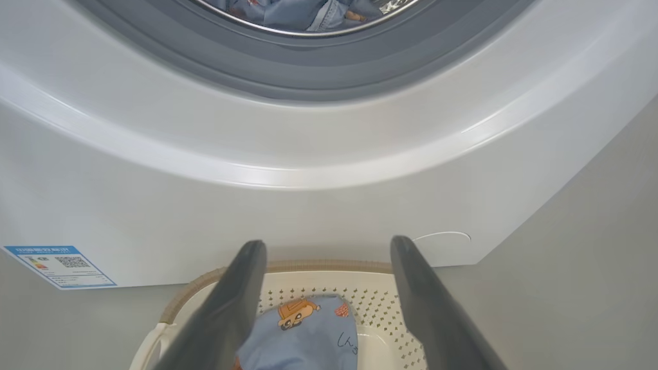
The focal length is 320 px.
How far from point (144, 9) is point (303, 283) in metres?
0.28

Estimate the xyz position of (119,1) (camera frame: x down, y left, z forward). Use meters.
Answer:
(-0.100, 0.113, 0.171)

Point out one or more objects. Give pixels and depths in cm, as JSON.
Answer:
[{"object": "blue label sticker", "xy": [60, 266], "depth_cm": 34.5}, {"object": "clothes", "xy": [299, 357], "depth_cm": 31.2}]

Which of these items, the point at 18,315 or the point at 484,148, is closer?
the point at 484,148

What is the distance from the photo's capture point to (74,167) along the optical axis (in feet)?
0.74

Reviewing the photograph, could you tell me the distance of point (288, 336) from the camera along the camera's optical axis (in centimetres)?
32.5

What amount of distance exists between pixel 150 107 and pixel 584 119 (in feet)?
1.09

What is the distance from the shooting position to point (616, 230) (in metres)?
0.59

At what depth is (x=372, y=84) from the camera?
229mm

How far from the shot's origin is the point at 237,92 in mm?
215

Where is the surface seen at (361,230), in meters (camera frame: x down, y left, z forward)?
(0.052, -0.036, 0.357)

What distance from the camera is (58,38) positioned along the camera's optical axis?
6.71 inches

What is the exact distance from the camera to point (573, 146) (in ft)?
0.91

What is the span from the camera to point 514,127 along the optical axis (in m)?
0.25

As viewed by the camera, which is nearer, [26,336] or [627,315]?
[26,336]

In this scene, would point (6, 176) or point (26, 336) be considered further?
point (26, 336)

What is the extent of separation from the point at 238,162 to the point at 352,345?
240 mm

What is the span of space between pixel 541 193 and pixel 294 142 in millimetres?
276
